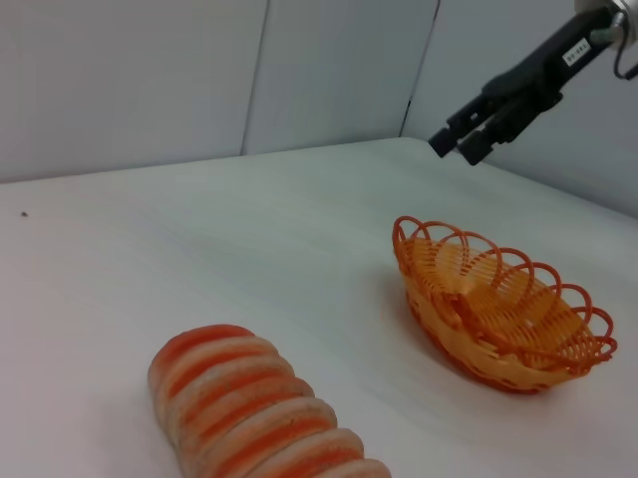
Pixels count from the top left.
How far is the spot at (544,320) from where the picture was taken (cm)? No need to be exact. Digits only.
42
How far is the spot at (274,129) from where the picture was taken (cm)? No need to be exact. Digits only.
69
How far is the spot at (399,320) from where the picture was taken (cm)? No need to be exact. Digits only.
41
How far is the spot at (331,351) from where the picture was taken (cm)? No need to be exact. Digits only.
35
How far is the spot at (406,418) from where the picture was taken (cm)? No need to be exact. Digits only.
31
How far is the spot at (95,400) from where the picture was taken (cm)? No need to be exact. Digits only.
27
